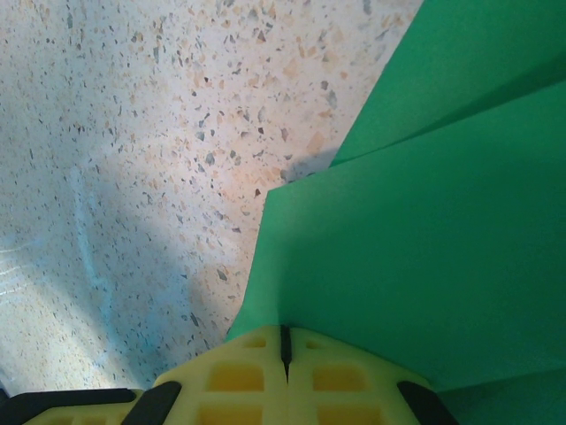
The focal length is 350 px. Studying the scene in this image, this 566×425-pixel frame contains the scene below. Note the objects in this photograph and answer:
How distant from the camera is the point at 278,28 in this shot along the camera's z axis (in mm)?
74

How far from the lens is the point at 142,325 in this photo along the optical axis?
0.481 ft

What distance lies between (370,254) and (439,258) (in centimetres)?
1.3

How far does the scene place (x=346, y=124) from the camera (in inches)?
2.75

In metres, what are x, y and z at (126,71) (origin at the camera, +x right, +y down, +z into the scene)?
(-0.052, -0.047, 0.112)

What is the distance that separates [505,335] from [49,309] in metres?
0.257

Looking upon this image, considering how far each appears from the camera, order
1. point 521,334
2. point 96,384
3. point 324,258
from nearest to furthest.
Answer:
point 521,334 < point 324,258 < point 96,384

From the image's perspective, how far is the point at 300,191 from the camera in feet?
0.255

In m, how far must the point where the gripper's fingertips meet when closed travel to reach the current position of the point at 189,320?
0.046

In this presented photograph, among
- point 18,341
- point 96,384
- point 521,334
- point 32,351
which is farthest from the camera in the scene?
point 18,341

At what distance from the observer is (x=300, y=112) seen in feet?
0.249

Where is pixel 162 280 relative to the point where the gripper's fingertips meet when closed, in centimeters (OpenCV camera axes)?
(-4.7, -1.1, 3.5)

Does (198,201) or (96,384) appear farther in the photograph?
(96,384)

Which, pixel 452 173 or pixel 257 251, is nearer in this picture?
pixel 452 173

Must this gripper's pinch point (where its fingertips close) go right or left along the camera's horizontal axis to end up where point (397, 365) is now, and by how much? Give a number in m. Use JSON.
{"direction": "right", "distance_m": 0.021}

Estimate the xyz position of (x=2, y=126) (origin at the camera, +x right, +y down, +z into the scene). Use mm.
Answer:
(-164, -52, 199)

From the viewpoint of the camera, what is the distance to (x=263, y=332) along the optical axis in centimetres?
8.4

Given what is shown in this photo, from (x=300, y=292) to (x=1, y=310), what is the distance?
0.357 m

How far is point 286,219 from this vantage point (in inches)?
3.24

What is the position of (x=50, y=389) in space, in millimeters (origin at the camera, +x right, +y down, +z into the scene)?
(-186, 138, 272)

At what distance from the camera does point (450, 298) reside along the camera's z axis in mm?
63

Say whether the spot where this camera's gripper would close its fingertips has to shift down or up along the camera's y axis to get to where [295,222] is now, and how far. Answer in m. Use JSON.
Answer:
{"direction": "up", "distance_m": 0.033}

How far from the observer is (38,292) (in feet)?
0.759

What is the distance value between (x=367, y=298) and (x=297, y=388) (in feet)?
0.079

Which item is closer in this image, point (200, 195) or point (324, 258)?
point (324, 258)

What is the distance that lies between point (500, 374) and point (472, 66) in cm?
5.3
